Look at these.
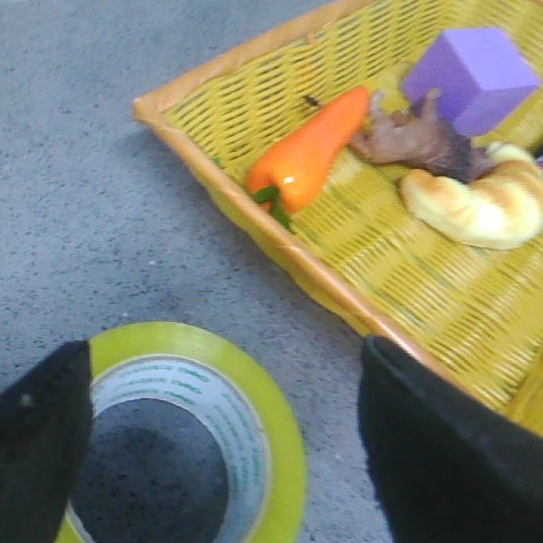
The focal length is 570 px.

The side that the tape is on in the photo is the left.
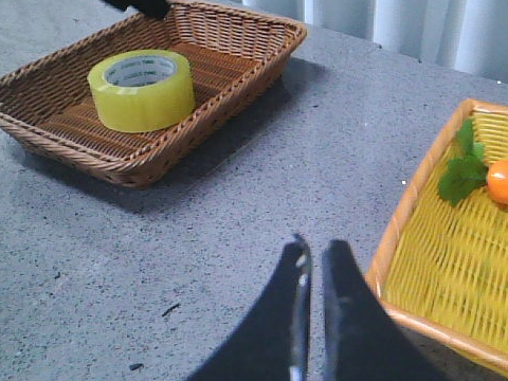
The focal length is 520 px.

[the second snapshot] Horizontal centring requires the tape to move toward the right.
